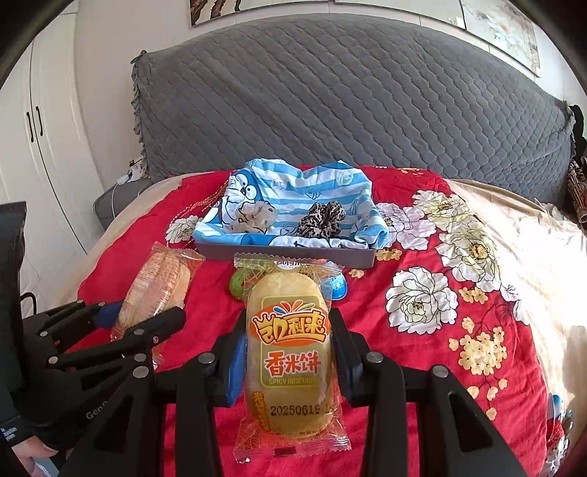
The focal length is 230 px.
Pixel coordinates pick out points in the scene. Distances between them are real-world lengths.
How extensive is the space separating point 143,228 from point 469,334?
65.4cm

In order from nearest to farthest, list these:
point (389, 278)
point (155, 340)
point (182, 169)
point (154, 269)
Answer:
point (155, 340) → point (154, 269) → point (389, 278) → point (182, 169)

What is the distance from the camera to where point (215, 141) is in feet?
2.286

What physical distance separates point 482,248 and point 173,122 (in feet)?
3.267

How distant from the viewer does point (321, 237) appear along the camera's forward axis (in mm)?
362

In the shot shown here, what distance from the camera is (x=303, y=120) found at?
0.626 m

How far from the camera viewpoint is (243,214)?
39.1 cm

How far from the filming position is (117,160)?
1.032 m

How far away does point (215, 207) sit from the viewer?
42.5 cm

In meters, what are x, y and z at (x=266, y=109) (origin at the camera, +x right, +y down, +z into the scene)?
(-0.083, -0.477, 0.619)

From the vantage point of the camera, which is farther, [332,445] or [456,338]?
[456,338]

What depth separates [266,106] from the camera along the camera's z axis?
0.613 m

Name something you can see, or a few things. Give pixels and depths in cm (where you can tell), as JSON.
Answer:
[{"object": "grey quilted headboard", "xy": [330, 110], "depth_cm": 59.7}, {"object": "white wardrobe", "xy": [44, 147]}, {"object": "yellow rice-cracker packet", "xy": [290, 330], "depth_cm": 9.5}, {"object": "green ring", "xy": [240, 284]}]

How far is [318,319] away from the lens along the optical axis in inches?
3.83

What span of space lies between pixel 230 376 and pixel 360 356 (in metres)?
0.049

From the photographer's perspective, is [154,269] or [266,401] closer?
[266,401]

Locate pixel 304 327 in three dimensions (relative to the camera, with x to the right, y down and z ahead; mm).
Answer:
(5, 31, 95)

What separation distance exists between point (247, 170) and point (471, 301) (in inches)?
20.04
